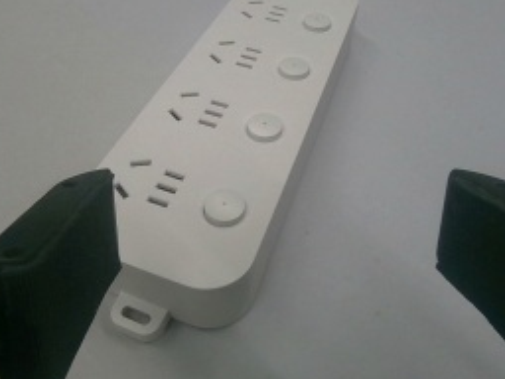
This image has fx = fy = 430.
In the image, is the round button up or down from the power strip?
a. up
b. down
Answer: b
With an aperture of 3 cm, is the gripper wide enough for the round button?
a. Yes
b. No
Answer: a
